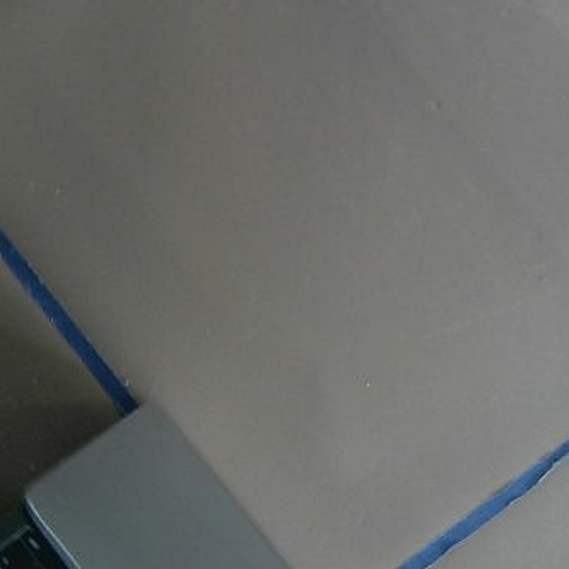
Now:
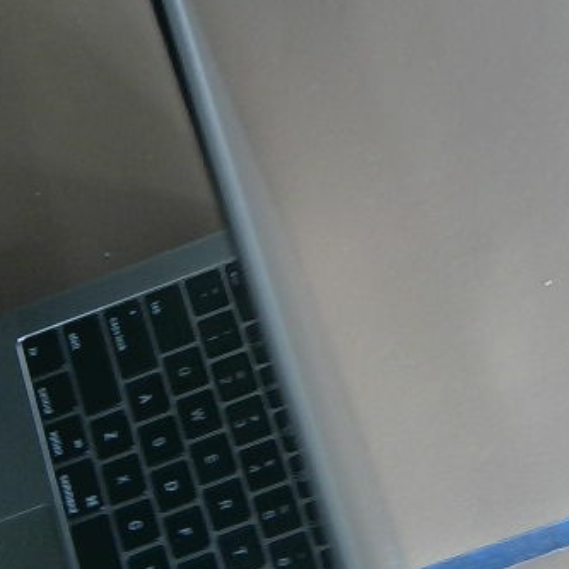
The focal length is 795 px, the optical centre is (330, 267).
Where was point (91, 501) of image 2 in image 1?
out of view
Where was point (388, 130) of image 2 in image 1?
[213, 304]
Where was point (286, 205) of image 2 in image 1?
[155, 387]
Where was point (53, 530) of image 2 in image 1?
out of view
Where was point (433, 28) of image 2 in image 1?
[221, 209]
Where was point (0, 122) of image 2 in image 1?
out of view
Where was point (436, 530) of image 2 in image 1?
out of view
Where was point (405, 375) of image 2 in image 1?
[285, 485]
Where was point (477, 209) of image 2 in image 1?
[299, 346]
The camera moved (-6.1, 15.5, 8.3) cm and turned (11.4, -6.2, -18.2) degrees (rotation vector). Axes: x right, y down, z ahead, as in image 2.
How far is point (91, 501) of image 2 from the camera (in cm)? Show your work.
Match in image 1: out of view, so can't triangulate
Depth ≈ 33.2 cm
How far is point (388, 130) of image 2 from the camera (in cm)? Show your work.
Match in image 1: (213, 304)
Lens distortion: small
Without the rotation = (213, 304) rotated by (-11.4, 6.2, 18.2) degrees = (266, 436)
Parallax in y = 436 - 130 = 306 px
Pixels from centre = 436 - 267 = 169 px
Depth = (focal length × move down - pixels from centre × move ahead) / parallax = (795 × 15.5 - 169 × 8.3) / 306 = (12322.5 - 1402.7) / 306 = 10919.8 / 306 = 35.7 cm
